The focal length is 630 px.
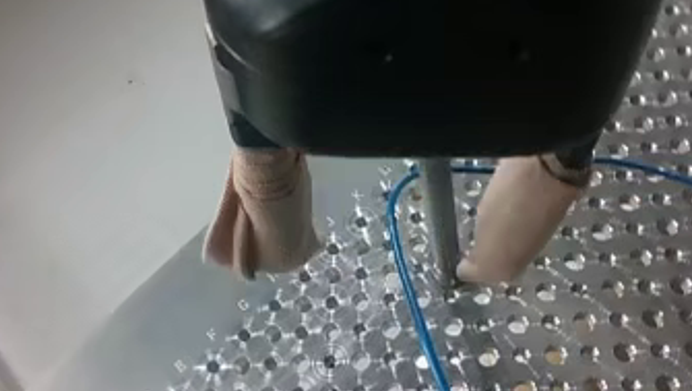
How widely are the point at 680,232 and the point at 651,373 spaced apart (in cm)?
6.7

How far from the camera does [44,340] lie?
112.1 centimetres

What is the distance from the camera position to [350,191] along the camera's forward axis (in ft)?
1.07

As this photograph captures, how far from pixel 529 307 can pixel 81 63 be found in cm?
137.0

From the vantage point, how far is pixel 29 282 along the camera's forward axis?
1184 mm

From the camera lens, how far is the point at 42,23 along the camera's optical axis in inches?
59.51

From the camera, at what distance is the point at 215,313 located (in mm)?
310

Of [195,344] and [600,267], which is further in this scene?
[195,344]

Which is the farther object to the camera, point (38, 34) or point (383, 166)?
point (38, 34)

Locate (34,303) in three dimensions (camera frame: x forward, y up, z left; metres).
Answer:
(1.162, -0.197, 0.571)

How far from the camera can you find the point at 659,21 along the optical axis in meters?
0.34

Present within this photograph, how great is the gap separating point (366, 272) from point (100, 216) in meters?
1.04

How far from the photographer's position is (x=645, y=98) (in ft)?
1.04

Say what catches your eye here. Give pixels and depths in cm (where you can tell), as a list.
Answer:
- thin metal post (441, 218): 24.2 cm
- cable (416, 313)

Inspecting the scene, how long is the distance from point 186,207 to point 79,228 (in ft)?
0.71

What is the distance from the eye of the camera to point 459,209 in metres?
0.31

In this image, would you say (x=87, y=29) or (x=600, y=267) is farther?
(x=87, y=29)

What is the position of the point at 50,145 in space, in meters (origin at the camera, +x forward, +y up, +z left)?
(1.327, 0.102, 0.613)
